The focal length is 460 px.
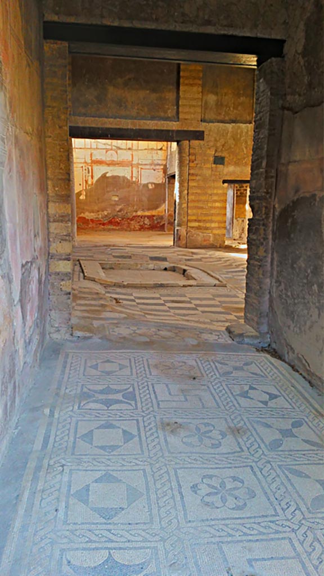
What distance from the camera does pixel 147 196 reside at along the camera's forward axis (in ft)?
57.2

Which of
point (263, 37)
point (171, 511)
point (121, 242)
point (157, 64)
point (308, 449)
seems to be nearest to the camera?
point (171, 511)

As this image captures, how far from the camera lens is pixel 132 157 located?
55.9ft

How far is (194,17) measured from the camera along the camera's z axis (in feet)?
11.5

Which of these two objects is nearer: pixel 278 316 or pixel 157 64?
pixel 278 316

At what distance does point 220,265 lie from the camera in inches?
364

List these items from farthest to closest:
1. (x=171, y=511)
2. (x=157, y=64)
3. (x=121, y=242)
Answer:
(x=121, y=242) > (x=157, y=64) > (x=171, y=511)

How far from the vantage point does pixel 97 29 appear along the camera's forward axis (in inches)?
137

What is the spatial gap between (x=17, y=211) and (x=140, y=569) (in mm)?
1781

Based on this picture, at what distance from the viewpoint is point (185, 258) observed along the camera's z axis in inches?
396

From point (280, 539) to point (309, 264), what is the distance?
1.95 meters

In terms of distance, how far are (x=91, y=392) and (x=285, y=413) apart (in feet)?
3.93

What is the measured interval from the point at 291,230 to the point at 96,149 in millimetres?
14210

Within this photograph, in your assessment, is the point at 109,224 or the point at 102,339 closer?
the point at 102,339

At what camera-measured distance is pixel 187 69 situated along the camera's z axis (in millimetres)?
11133

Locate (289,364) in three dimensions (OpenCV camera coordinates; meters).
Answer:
(0.98, 0.59, 3.58)

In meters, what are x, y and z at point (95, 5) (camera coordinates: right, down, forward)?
(-0.48, -2.07, 3.39)

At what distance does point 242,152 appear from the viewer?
12.0 m

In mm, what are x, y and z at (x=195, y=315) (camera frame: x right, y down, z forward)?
(384, 313, 5312)

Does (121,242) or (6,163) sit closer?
(6,163)

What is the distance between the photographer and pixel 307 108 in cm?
328

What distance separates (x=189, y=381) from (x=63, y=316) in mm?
1345

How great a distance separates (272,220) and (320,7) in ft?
5.10
